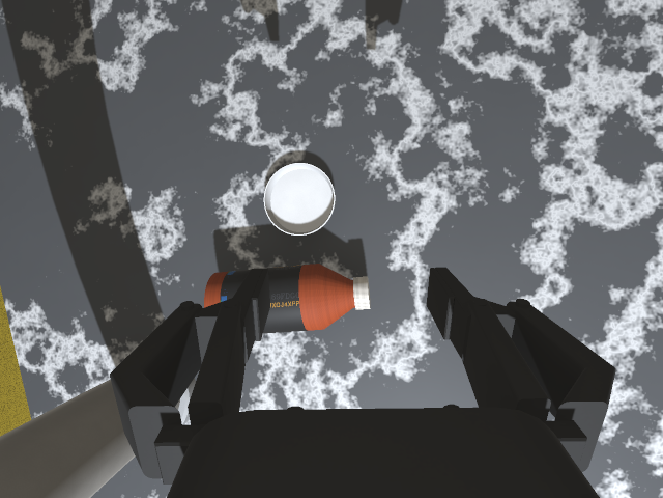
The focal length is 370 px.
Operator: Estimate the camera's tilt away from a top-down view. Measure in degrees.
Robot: 7 deg
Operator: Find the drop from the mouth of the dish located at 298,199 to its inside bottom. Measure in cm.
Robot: 1.2 cm
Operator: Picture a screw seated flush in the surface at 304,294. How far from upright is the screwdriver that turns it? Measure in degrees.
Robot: 12 deg
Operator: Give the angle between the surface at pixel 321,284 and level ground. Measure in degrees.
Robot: 41 deg
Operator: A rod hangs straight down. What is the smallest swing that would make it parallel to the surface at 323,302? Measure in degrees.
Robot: 58 deg
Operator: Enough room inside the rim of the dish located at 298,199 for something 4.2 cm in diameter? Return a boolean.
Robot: true
